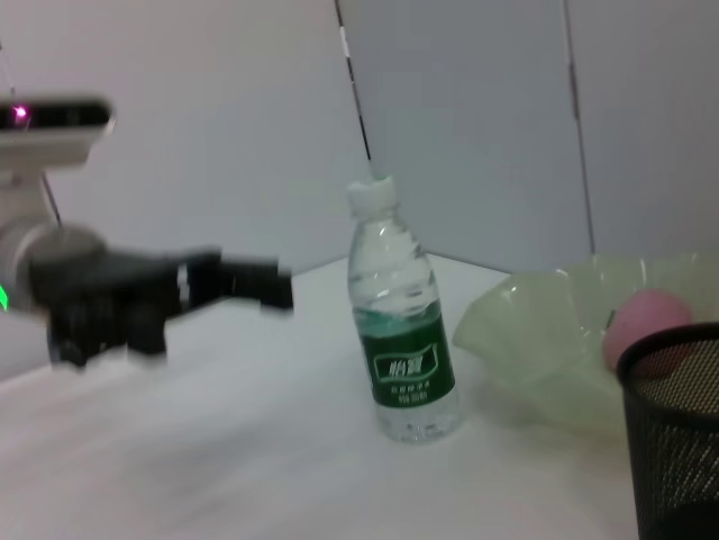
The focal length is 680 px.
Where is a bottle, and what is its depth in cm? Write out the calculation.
Location: (399, 326)
Edge pixels: (372, 181), (421, 440)
Apparent span = √((421 - 372)² + (440 - 181)²) = 264 px
True span ≈ 18.1 cm
Distance = focal length × true span / apparent span = 680 × 18.1 / 264 = 46.6 cm
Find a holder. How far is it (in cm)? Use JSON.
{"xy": [680, 440], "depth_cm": 26.2}
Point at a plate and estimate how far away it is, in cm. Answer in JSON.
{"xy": [539, 339], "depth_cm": 54.2}
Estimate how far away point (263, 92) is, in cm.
86.9
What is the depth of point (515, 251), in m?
0.731
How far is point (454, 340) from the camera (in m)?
0.484
